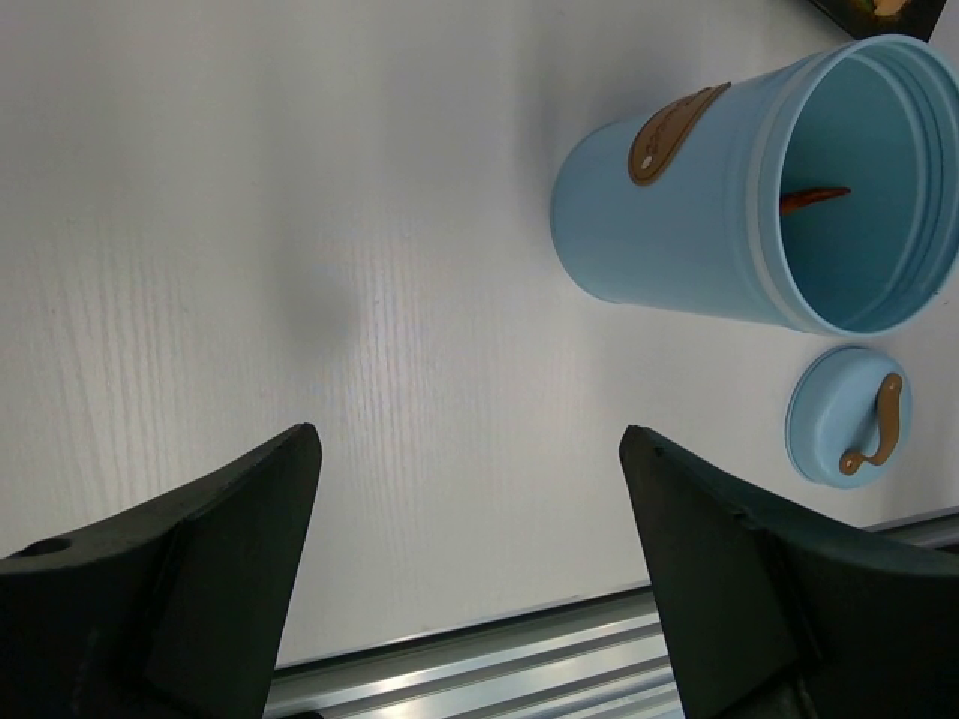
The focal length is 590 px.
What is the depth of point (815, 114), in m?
0.251
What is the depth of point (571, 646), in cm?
38.9
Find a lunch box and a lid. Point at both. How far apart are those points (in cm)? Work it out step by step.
Lunch box: pixel (749, 195), depth ≈ 20.1 cm
Lid: pixel (850, 417), depth ≈ 41.6 cm
Gap in the image plane ≈ 19.7 cm
Depth gap = 41.6 - 20.1 = 21.5 cm
Straight-line distance = √(gap in the image plane² + depth gap²) = √(19.7² + 21.5²) = 29.2 cm
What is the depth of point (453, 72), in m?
0.294
